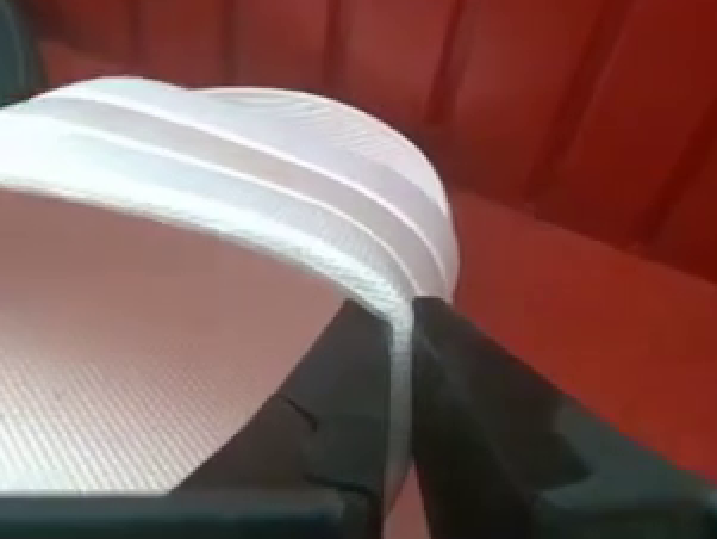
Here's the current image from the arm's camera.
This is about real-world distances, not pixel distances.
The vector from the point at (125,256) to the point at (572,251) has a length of 13.3 centimetres.
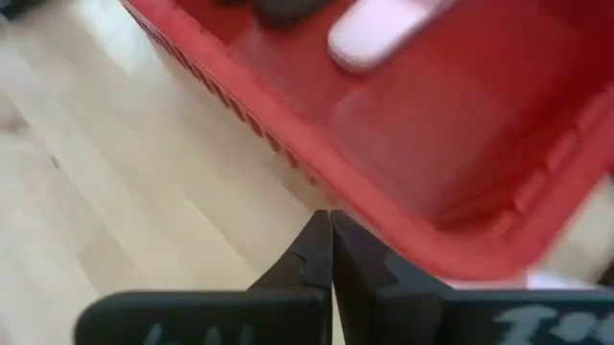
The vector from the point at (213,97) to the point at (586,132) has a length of 40.0 centimetres.
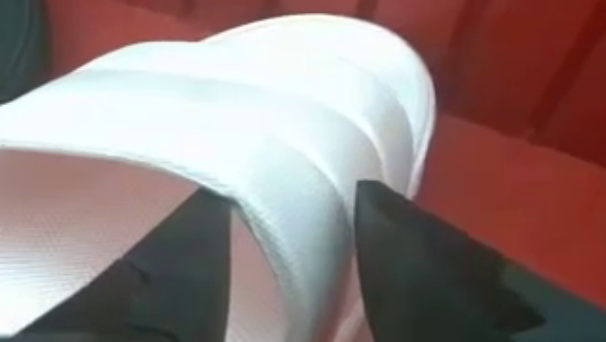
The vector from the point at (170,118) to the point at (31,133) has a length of 2.4 centimetres.
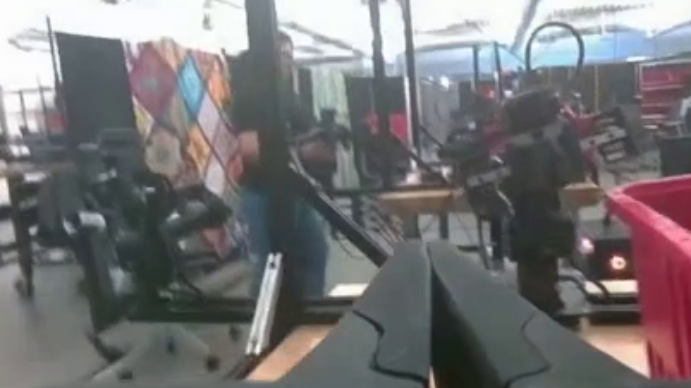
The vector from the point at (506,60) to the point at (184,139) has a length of 327.4 centimetres.
